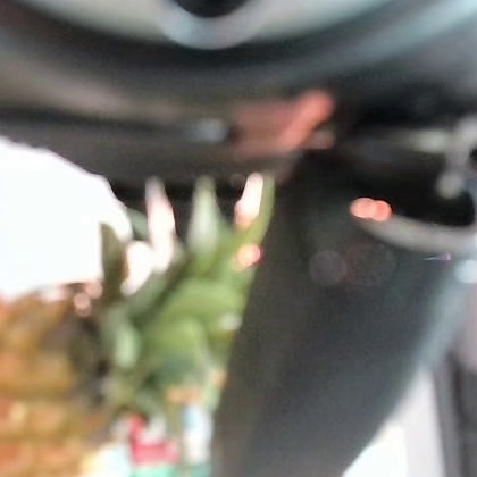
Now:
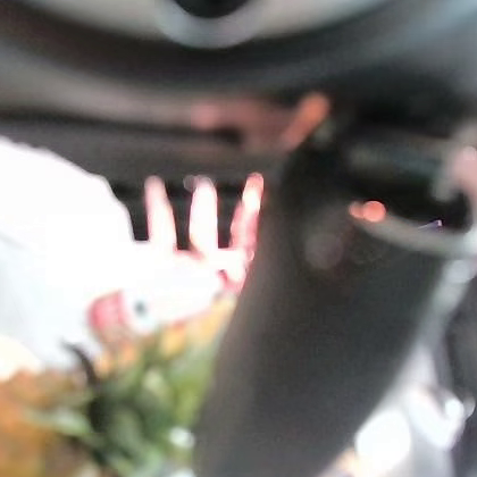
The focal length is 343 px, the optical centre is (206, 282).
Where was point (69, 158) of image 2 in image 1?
on the gripper
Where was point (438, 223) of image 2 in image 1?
on the gripper
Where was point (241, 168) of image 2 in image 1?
on the gripper
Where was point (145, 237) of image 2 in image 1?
on the gripper
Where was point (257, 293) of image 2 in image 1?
moved
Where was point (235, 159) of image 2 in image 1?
on the gripper
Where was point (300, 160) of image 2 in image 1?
on the gripper
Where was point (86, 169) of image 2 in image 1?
on the gripper
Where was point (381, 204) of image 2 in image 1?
on the gripper
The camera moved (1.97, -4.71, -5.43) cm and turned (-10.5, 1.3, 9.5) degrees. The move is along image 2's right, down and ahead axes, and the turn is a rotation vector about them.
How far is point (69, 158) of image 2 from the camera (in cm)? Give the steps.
Same point in image 1: it moves with the camera, so can't triangulate
Estimated depth: about 6.5 cm
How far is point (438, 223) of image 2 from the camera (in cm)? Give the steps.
Same point in image 1: it moves with the camera, so can't triangulate
Estimated depth: about 5.8 cm
